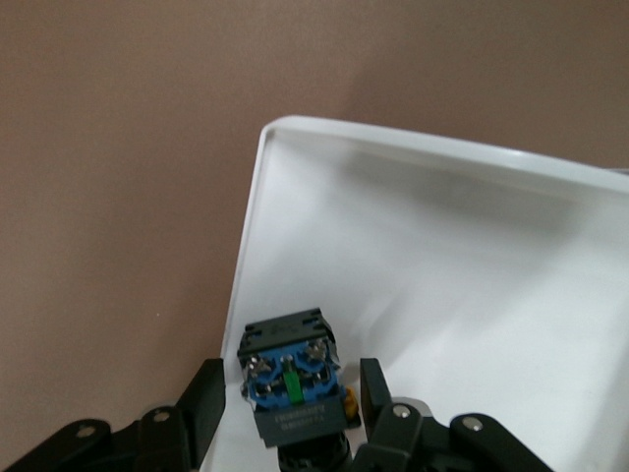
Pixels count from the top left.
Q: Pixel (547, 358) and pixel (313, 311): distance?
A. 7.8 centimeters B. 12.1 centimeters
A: B
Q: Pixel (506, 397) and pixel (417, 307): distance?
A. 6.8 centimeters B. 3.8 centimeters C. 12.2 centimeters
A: A
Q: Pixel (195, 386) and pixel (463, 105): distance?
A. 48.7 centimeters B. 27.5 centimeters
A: B
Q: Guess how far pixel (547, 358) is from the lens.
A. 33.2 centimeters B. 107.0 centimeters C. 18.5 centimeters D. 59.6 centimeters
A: C
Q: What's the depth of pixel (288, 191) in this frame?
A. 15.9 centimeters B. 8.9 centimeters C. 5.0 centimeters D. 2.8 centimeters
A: A
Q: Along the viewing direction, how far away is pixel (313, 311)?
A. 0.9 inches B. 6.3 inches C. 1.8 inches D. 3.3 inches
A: B
